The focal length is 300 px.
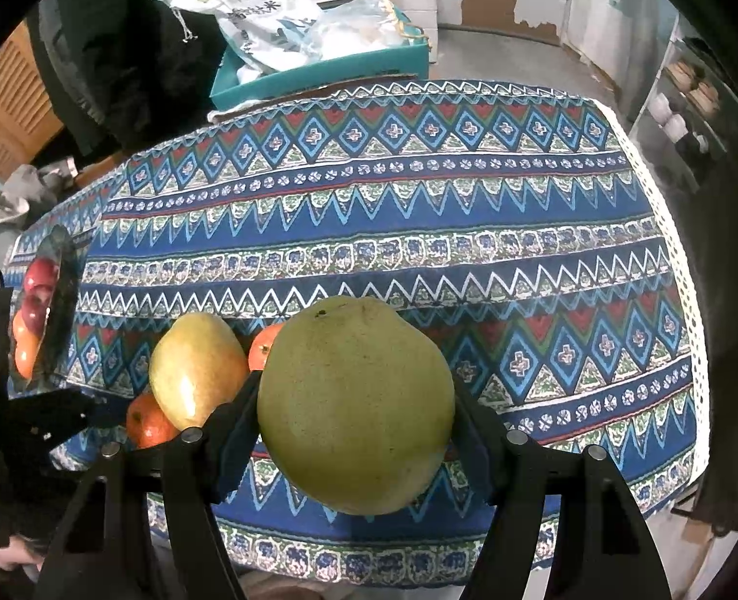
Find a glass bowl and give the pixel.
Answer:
(58,298)

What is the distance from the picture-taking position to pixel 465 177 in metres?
0.22

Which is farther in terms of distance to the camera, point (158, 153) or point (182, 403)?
point (158, 153)

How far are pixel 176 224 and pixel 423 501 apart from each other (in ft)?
0.99

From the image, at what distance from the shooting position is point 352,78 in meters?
0.36

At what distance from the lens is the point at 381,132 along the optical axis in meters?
0.24

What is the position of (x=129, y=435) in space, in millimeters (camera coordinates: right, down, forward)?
(-160, 92, 138)

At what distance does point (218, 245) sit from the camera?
0.23 metres

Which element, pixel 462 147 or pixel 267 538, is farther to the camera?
pixel 462 147

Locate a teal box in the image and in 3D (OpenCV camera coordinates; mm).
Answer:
(323,74), at (-63, -333, 346)

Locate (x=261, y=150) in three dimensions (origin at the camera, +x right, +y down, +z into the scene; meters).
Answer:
(-0.099, -0.140, 0.243)

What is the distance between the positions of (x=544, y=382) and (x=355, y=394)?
151 millimetres

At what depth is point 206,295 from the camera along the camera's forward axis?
0.701 feet

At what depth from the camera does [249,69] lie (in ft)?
1.31

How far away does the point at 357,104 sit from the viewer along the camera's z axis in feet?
0.79

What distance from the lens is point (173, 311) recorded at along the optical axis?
0.695ft

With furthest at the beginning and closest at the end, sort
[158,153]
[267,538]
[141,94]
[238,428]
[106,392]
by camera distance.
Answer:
1. [141,94]
2. [158,153]
3. [106,392]
4. [267,538]
5. [238,428]

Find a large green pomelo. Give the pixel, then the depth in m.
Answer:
(357,404), 0.073 m

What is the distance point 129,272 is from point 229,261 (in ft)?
0.38

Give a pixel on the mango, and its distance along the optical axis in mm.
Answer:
[197,366], 139 mm

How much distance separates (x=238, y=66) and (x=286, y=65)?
0.502ft
